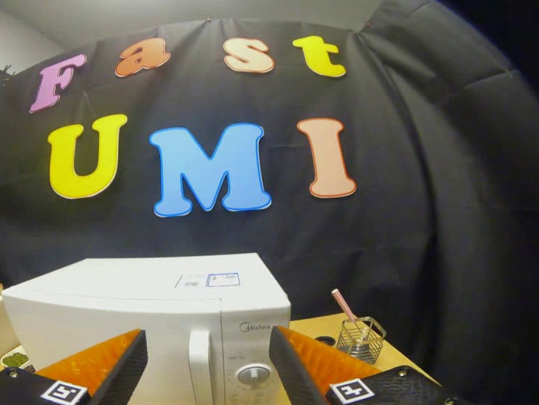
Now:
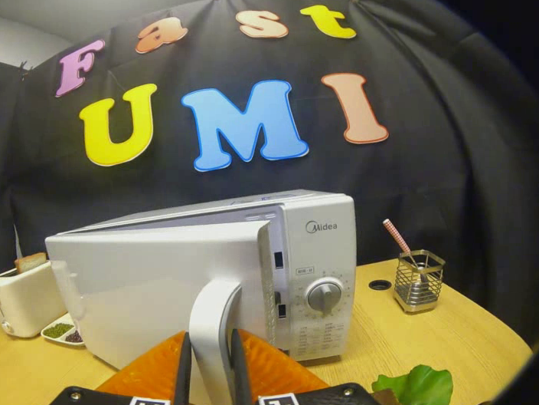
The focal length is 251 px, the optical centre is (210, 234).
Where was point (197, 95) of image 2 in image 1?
[167, 133]
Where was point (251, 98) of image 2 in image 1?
[220, 142]
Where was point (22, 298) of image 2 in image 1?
out of view
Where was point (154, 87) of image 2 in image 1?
[125, 118]
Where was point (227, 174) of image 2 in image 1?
[187, 221]
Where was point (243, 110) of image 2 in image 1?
[210, 154]
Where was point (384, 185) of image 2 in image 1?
[343, 241]
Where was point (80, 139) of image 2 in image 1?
[46, 164]
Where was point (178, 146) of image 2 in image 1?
[140, 186]
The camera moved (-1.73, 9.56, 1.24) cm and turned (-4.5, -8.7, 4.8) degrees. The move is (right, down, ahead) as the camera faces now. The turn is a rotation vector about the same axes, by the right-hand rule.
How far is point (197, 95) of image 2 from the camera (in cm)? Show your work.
Same point in image 1: (167, 133)
Lens distortion: too large to triangulate
Depth by eye ≈ 65.1 cm
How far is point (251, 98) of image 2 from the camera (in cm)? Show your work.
Same point in image 1: (220, 142)
Lens distortion: too large to triangulate
Depth by eye ≈ 62.4 cm
